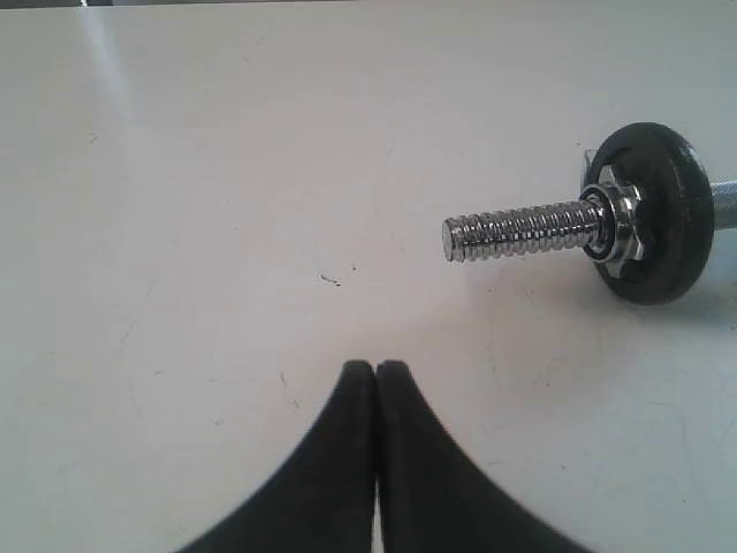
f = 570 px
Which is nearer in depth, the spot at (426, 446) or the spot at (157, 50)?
The spot at (426, 446)
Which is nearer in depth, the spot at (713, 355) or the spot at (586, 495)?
The spot at (586, 495)
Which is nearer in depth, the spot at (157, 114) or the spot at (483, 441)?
The spot at (483, 441)
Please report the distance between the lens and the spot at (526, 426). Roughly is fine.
Roughly 10 inches
